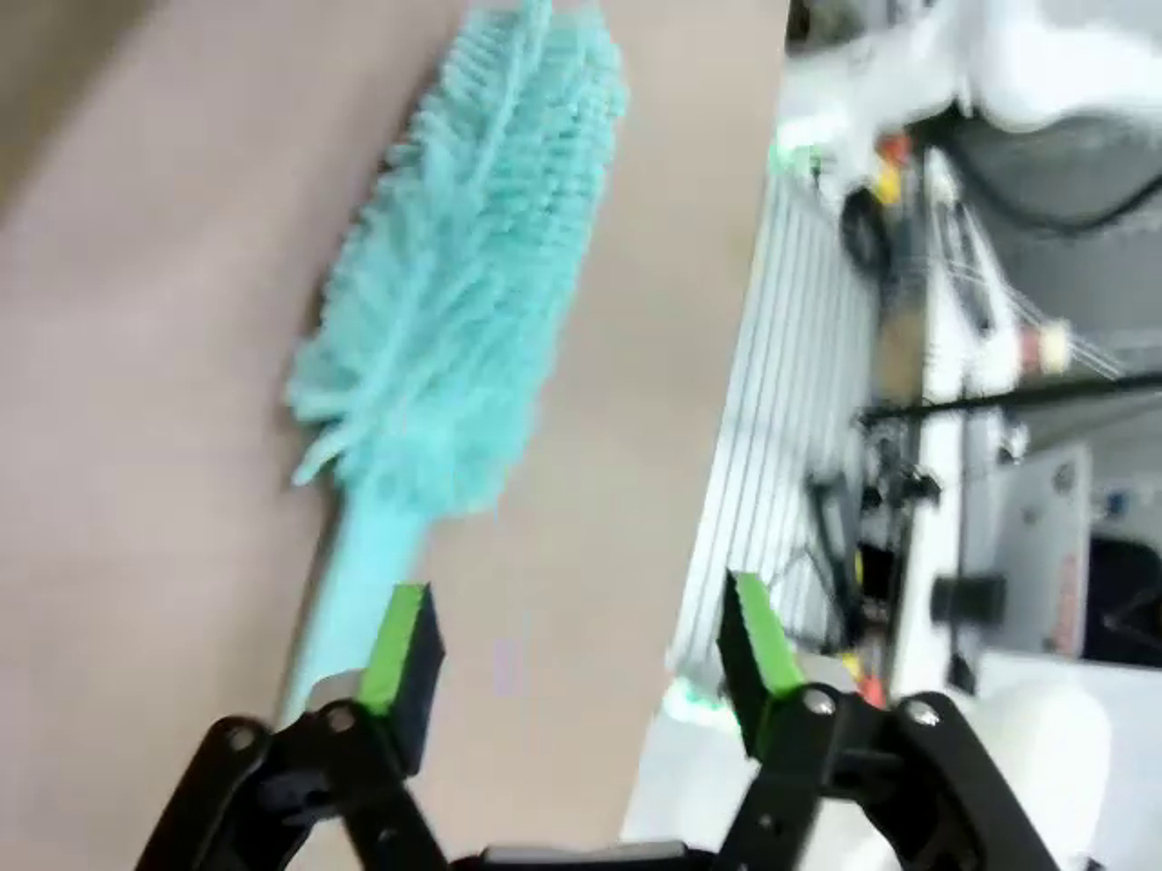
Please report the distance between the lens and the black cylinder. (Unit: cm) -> Around 77.0 centimetres.
